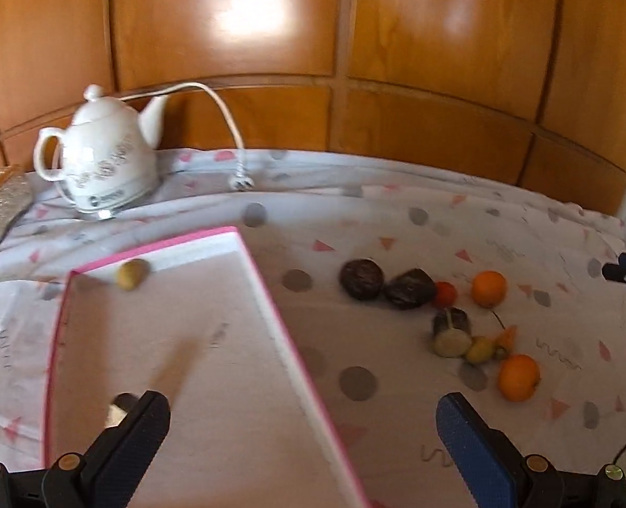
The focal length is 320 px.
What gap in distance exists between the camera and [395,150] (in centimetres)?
53.4

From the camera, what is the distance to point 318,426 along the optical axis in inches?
7.14

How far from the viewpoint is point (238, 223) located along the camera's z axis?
0.377 metres

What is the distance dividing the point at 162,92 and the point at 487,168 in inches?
23.72

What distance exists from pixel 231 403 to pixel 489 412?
0.203 m

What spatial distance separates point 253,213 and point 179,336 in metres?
0.186

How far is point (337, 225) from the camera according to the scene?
0.399 metres

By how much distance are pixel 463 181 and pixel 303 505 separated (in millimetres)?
566

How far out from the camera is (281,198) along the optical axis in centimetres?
39.6

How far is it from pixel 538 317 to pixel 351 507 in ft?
0.986

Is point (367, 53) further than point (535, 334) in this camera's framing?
Yes

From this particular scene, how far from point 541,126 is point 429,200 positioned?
337 mm

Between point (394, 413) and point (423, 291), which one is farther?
point (423, 291)

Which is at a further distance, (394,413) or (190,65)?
(190,65)

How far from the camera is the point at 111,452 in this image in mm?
58

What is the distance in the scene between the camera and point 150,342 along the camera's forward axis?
235 mm

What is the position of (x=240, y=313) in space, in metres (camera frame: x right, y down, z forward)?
(-0.063, 0.051, 0.267)

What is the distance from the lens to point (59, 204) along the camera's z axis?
17.34 inches

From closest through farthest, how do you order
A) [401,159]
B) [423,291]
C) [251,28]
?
[423,291] < [251,28] < [401,159]

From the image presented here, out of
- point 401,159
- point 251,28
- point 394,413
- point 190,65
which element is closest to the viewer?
point 394,413

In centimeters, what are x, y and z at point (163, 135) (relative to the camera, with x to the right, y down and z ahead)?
(-26.5, -22.2, 50.7)

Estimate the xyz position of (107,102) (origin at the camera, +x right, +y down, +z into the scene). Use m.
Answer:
(-0.290, -0.235, 0.358)

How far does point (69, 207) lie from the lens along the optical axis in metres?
0.434
